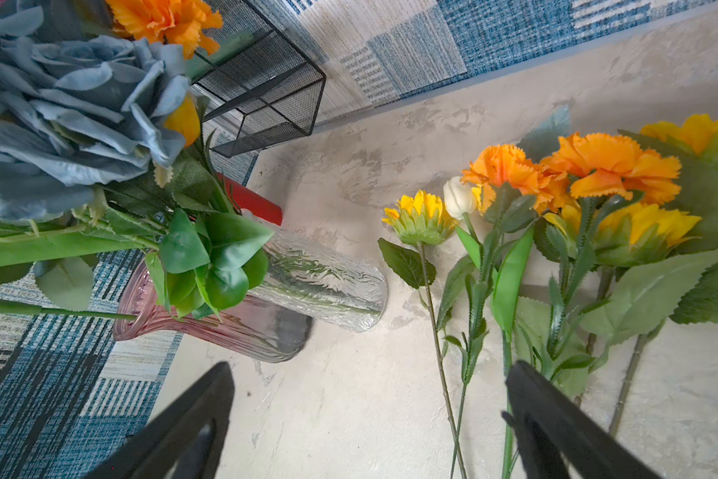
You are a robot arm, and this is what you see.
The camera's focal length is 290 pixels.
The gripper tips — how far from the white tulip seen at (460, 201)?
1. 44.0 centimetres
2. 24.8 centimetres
2
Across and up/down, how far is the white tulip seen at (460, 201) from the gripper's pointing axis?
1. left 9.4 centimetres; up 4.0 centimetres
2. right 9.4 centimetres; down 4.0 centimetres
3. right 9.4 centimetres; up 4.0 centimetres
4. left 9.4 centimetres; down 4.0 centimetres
2
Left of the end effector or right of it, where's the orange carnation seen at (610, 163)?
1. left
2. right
2
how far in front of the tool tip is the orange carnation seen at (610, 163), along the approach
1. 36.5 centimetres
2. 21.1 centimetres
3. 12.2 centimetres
3
